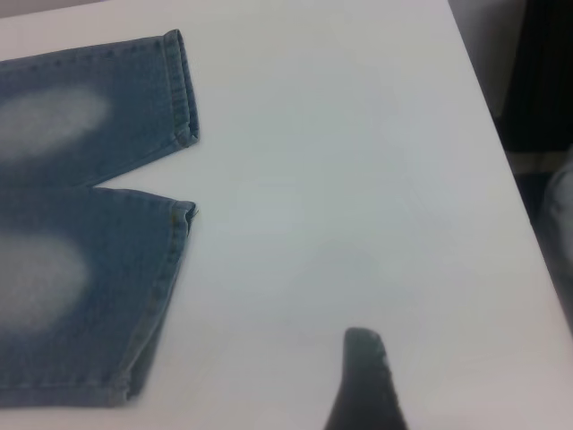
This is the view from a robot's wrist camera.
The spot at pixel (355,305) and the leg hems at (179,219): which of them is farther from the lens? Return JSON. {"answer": "leg hems at (179,219)"}
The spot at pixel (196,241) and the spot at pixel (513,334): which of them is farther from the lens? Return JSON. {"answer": "spot at pixel (196,241)"}
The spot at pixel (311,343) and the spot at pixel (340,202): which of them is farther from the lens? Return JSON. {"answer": "spot at pixel (340,202)"}
